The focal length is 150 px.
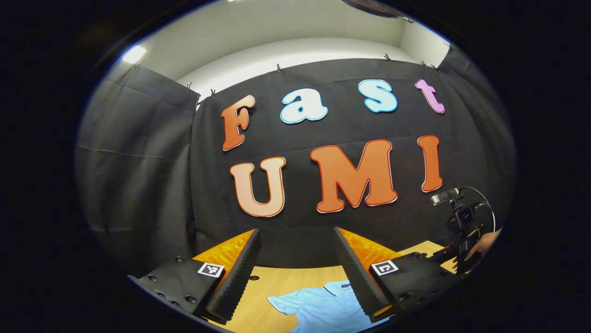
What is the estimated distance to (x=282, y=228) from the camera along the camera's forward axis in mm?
667

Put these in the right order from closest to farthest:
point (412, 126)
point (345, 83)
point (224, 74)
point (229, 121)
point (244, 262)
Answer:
point (244, 262) < point (412, 126) < point (345, 83) < point (229, 121) < point (224, 74)

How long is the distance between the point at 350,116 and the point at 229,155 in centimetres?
72.6

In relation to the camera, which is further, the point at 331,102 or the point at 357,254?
the point at 331,102

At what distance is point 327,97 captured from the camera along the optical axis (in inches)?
28.49

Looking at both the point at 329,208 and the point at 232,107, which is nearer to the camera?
the point at 329,208

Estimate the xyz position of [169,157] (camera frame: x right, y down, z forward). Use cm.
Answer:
(-80.3, -8.6, 68.7)

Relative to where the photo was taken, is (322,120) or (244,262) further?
(322,120)

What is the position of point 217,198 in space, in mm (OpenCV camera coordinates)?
(-470, 197, 790)

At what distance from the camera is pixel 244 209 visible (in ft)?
2.409

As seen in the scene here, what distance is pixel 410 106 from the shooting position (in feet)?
1.902

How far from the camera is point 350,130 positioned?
25.70 inches

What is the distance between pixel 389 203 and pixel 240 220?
0.774m

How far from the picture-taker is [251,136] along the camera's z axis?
80.9cm

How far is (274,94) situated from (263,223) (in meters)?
0.876

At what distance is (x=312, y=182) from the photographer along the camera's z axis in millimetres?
660

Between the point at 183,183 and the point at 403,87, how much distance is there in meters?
1.559

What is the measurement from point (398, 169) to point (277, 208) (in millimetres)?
619

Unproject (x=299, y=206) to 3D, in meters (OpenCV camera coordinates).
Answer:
(0.020, 0.196, 0.660)

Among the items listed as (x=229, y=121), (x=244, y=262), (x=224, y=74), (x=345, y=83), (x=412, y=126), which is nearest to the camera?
(x=244, y=262)

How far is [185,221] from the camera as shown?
67.1 centimetres

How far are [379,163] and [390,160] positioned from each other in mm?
63

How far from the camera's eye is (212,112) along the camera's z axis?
968 millimetres
